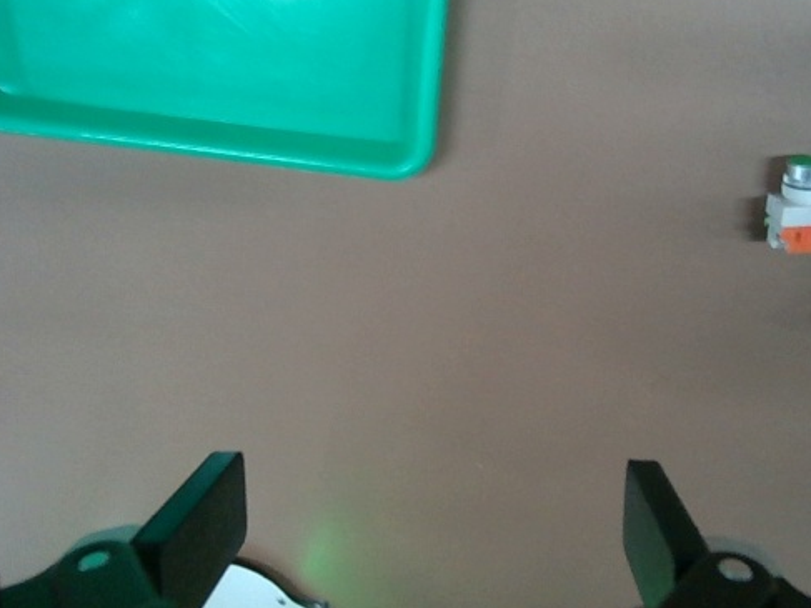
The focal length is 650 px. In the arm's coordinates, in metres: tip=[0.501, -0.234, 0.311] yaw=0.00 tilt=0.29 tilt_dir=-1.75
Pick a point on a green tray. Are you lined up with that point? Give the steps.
Green tray: at (232, 2)
Where the gripper would land: (482, 177)
Offset right in the image ≈ -0.161 m
Offset up in the image ≈ 0.121 m
Image right, in the arm's axes = (cos(yaw), sin(yaw)) = (cos(0.00), sin(0.00)) = (1.000, 0.000)
Image up, in the arm's axes = (-sin(yaw), cos(yaw)) = (0.000, 1.000)
Move = offset right × image right + offset up × image up = -0.161 × (1.000, 0.000) + 0.121 × (0.000, 1.000) = (-0.161, 0.121) m
Goal = tip + move = (0.501, -0.234) + (-0.161, 0.121) = (0.340, -0.113) m
Length of the move = √((-0.161)² + 0.121²) = 0.201 m
Lined up (within 0.02 m)? 0.201 ≥ 0.02, so no
